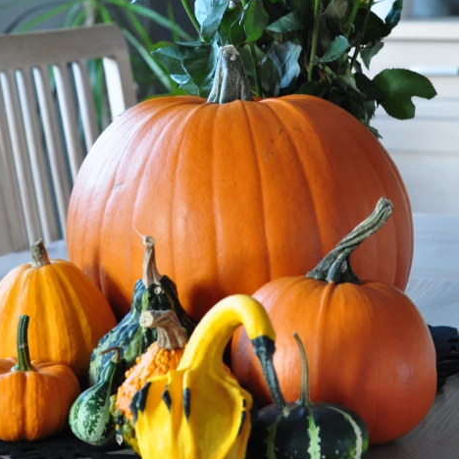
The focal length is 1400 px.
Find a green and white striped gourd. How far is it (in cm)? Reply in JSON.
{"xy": [308, 437], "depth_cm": 107.8}
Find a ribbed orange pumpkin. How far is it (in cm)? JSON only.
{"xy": [232, 194], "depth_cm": 129.0}
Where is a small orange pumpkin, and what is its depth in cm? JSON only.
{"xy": [347, 342], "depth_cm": 114.1}
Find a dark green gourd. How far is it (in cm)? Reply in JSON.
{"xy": [130, 323], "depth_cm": 119.6}
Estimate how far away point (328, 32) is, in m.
1.442
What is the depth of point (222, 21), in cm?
142.5
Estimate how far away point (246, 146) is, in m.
1.307
